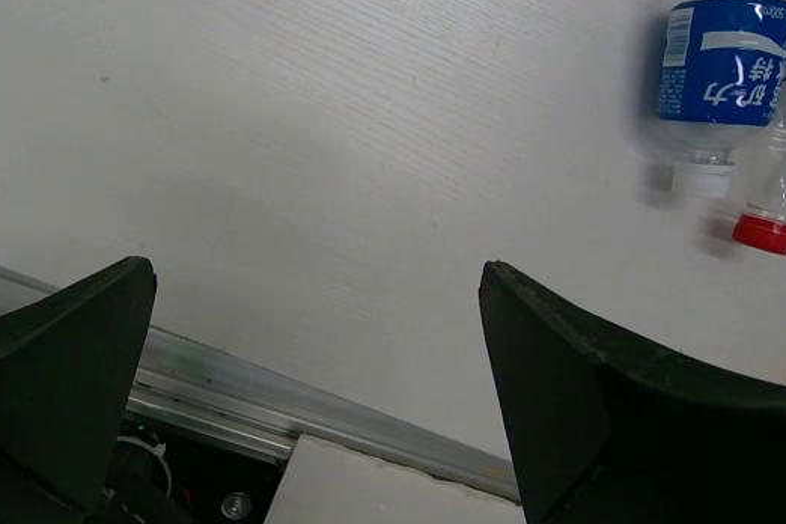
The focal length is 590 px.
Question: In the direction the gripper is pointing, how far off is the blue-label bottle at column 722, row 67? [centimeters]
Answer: ~18.4 cm

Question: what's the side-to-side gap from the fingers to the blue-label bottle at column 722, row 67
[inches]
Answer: Right by 8.6 in

